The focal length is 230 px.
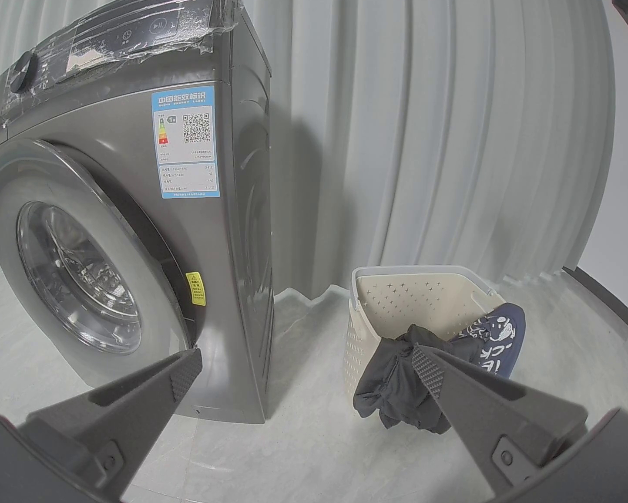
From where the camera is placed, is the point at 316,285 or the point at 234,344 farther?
the point at 316,285

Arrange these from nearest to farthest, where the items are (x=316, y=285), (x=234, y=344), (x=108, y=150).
1. (x=108, y=150)
2. (x=234, y=344)
3. (x=316, y=285)

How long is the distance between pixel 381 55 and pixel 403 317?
2.762 feet

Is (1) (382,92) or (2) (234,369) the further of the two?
(1) (382,92)

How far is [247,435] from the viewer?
479 mm

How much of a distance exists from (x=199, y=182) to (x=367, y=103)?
690mm

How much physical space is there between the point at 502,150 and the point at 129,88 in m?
1.173

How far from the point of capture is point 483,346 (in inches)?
15.30

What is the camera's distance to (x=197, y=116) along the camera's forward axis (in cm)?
17.3

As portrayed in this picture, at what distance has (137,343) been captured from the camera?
0.985 feet

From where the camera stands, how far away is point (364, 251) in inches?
35.24

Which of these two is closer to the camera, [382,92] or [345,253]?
[382,92]

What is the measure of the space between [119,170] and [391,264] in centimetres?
96.4

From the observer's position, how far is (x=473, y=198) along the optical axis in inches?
34.75

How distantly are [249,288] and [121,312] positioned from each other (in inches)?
12.05

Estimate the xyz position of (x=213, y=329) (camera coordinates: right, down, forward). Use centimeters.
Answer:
(-14.7, 11.7, 30.8)

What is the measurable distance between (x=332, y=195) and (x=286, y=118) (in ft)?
0.998

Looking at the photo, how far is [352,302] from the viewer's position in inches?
20.22

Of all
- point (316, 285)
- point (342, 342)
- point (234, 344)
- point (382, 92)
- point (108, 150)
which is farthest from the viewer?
point (316, 285)

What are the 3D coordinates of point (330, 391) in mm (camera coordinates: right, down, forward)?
(51, 417, 617)

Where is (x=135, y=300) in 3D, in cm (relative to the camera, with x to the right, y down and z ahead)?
(-22.7, 6.6, 23.8)

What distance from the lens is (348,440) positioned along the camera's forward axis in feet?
1.607

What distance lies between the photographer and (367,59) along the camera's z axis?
0.591 metres
